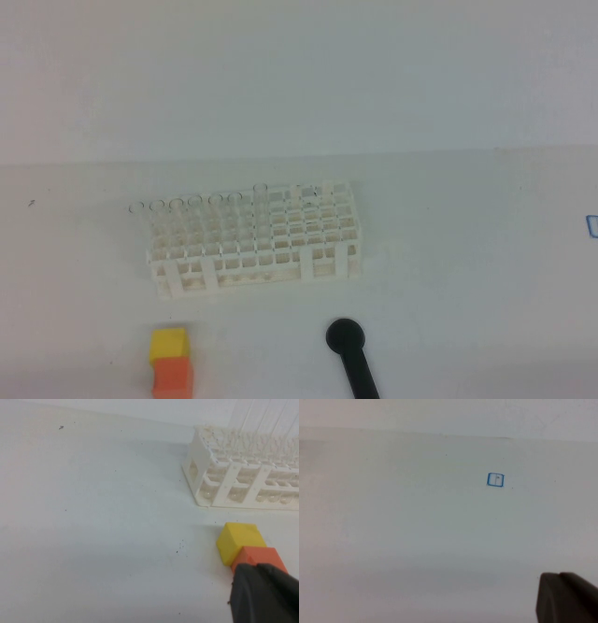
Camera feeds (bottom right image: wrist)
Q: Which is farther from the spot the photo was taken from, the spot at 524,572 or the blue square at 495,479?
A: The blue square at 495,479.
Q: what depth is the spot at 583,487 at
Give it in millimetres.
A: I'd say 434 mm.
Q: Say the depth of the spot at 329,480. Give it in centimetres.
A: 40.9 cm, roughly.
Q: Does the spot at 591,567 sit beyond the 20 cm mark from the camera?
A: yes
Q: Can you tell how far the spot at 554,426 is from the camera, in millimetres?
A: Estimated at 527 mm.
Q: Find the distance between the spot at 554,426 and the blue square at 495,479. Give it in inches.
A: Roughly 7.5 in.
